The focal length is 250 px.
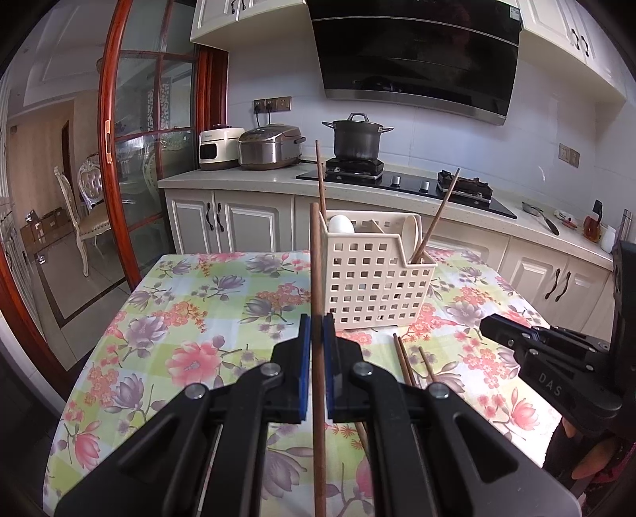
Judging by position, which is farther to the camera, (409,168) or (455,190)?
(409,168)

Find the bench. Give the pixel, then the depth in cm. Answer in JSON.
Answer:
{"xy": [191, 318], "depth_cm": 33.4}

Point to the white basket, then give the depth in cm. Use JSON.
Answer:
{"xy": [378, 286], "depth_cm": 29.7}

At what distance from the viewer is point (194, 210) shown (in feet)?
3.370

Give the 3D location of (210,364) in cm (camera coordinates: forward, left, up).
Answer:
(26.7, 13.2, -12.7)

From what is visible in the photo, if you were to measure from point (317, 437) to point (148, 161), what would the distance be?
4.944 ft

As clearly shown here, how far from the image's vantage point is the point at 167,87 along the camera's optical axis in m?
0.966

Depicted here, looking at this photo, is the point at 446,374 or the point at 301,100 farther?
the point at 301,100

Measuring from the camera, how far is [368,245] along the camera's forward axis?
0.267 metres

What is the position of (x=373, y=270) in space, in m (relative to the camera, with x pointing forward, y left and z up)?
(0.283, -0.066, -0.010)

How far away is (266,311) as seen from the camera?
1.193 feet

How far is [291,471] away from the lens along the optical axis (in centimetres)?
16.1

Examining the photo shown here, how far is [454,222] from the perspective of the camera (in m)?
0.653

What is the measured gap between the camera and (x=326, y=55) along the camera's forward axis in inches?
32.34

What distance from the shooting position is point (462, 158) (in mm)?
1008

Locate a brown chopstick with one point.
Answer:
(317, 278)

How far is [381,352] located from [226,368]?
19.8 cm

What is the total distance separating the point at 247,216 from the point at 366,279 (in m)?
0.754

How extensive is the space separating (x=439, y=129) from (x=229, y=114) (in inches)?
50.51

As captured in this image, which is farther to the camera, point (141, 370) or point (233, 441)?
point (141, 370)
